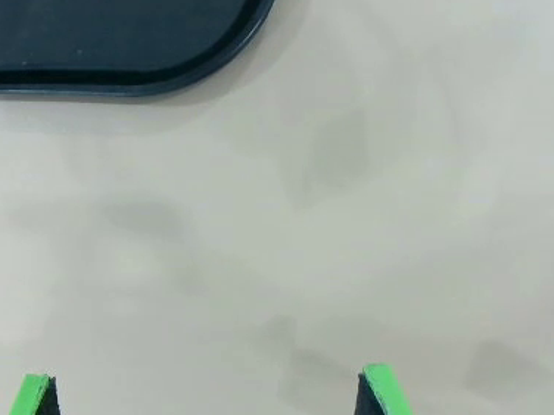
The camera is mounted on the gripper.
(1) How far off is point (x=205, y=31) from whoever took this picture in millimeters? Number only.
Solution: 221
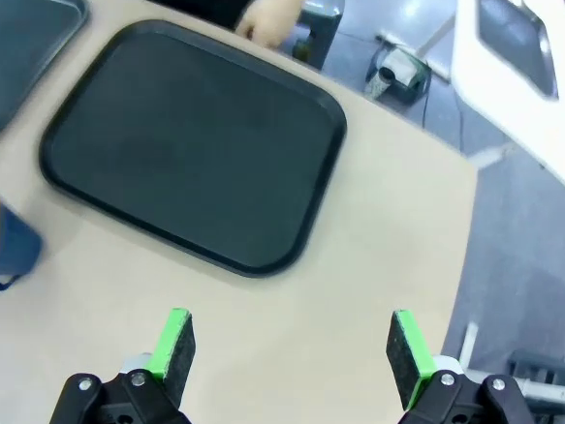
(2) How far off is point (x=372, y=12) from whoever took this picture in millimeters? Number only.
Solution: 1718
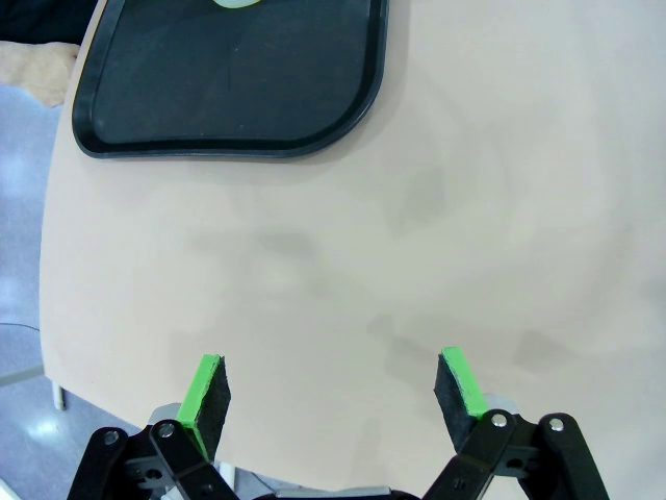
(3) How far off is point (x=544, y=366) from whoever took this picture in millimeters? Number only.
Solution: 194
